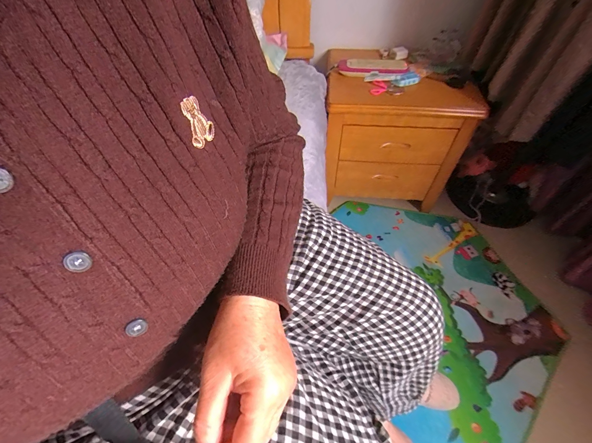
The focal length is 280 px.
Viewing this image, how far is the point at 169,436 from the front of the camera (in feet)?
0.872

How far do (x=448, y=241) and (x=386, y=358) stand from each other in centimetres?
86.7

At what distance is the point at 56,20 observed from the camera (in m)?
0.131

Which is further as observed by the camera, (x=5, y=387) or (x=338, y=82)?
(x=338, y=82)

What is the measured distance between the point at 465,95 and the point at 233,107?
1.000 meters

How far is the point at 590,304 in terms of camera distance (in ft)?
3.277

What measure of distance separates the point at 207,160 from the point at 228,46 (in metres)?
0.073

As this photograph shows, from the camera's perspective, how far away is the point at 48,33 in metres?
0.130

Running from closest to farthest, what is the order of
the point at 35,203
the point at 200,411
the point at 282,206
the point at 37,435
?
the point at 35,203 → the point at 37,435 → the point at 200,411 → the point at 282,206

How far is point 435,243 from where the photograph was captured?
1.150 metres

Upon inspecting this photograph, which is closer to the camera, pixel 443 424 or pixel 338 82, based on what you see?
pixel 443 424

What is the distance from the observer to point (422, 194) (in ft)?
3.790

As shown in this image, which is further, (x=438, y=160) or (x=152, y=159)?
(x=438, y=160)

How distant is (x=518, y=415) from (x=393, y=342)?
70.7 cm

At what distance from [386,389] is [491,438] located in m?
0.561

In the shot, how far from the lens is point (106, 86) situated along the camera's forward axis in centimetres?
15.1

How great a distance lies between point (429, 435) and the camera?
0.787m

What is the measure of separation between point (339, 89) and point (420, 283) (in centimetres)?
80.6

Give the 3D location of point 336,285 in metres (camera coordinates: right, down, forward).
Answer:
(0.056, 0.089, 0.392)

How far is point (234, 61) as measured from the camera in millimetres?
185

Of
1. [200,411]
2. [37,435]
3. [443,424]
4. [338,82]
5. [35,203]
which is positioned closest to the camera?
[35,203]

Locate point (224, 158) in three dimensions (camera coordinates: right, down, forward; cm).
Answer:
(-5.2, -4.6, 20.6)

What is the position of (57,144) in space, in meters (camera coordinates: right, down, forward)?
(-0.120, -0.038, 0.142)
